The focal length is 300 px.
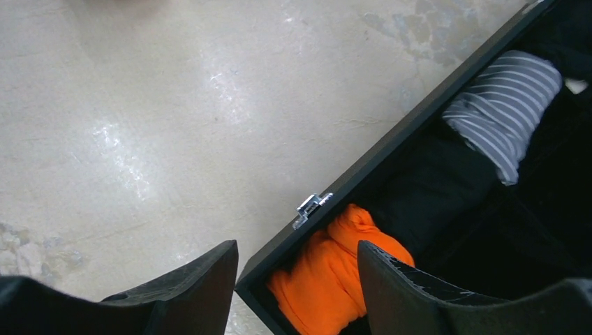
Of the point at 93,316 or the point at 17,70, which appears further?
the point at 17,70

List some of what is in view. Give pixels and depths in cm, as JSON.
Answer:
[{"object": "orange rolled cloth", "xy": [328, 280], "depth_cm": 20.0}, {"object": "small silver latch", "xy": [311, 205], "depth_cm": 18.3}, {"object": "grey-striped rolled cloth", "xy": [505, 112], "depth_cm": 21.6}]

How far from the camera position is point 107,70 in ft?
0.832

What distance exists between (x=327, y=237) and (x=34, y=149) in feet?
0.808

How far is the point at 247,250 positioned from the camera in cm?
24.9

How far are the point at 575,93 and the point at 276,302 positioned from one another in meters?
0.261

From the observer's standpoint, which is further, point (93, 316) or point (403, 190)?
point (403, 190)

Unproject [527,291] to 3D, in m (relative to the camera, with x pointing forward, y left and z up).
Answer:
(0.208, -0.157, -0.083)

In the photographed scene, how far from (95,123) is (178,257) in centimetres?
13.1

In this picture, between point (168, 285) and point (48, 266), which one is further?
point (48, 266)

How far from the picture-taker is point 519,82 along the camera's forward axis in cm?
21.8

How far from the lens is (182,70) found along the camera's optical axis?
0.258 meters

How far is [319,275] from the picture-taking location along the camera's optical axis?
0.657ft

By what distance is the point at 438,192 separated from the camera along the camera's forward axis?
20.7cm

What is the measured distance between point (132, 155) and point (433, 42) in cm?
28.2

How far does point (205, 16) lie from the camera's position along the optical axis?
0.864 feet

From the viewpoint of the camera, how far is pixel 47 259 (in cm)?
23.7

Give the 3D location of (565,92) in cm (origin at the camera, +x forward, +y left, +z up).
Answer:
(22.2, -19.6, 5.8)
